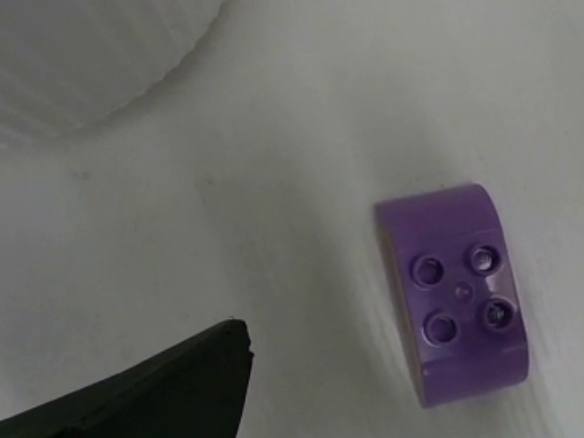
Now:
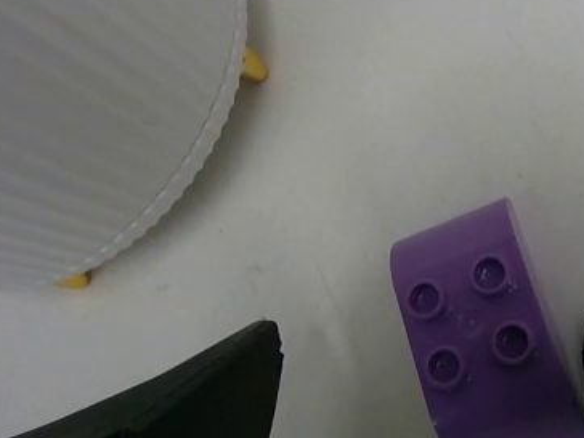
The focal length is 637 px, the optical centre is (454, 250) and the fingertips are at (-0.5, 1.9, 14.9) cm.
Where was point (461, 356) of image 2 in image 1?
[457, 323]
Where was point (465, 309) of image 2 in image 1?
[461, 283]
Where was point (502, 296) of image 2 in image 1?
[493, 275]
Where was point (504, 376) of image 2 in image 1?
[489, 340]
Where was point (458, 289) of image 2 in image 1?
[455, 266]
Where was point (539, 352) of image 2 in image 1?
[517, 322]
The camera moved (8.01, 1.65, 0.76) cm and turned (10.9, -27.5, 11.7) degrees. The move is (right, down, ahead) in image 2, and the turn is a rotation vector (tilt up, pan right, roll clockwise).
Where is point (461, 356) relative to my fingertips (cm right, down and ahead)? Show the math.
Same point in image 1: (457, 323)
Lens distortion: small
Corrected for the turn = (457, 323) rotated by (-10.9, 27.5, -11.7) degrees = (829, 433)
Disparity in x = 829 - 461 = 368 px
Pixels from centre = 829 - 454 = 375 px
Depth = (focal length * move right - pixels from centre * move ahead) / disparity = (637 * 8.01 - 375 * 0.76) / 368 = (5102.37 - 285) / 368 = 4817.37 / 368 = 13.1 cm
Right of the camera = (x - centre x) * depth / focal length = (461 - 454) * 13.1 / 637 = 0.1 cm
Down from the camera = (y - centre y) * depth / focal length = (356 - 250) * 13.1 / 637 = 2.2 cm
Offset = (right, down, depth) - fingertips = (0.1, 2.2, 13.1) - (-0.5, 1.9, 14.9) = (0.6, 0.3, -1.8) cm
Between the fingers? maybe
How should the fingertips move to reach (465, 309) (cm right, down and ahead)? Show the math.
Same point in image 1: (461, 283)
Lens distortion: small
Corrected for the turn = (461, 283) rotated by (-10.9, 27.5, -11.7) degrees = (821, 384)
Disparity in x = 821 - 465 = 356 px
Pixels from centre = 821 - 454 = 367 px
Depth = (focal length * move right - pixels from centre * move ahead) / disparity = (637 * 8.01 - 367 * 0.76) / 356 = (5102.37 - 278.92) / 356 = 4823.45 / 356 = 13.5 cm
Right of the camera = (x - centre x) * depth / focal length = (465 - 454) * 13.5 / 637 = 0.2 cm
Down from the camera = (y - centre y) * depth / focal length = (309 - 250) * 13.5 / 637 = 1.3 cm
Offset = (right, down, depth) - fingertips = (0.2, 1.3, 13.5) - (-0.5, 1.9, 14.9) = (0.7, -0.6, -1.4) cm
Between the fingers? maybe
